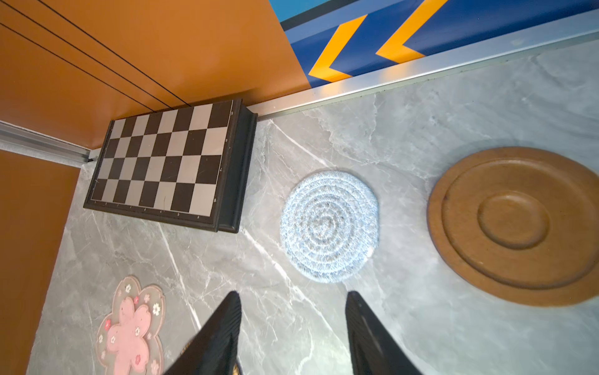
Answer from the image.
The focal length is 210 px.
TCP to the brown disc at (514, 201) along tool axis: 8 cm
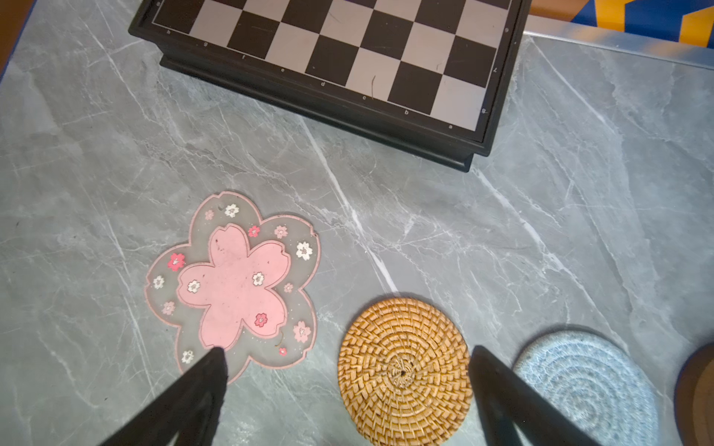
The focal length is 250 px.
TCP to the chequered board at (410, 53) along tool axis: 18 cm
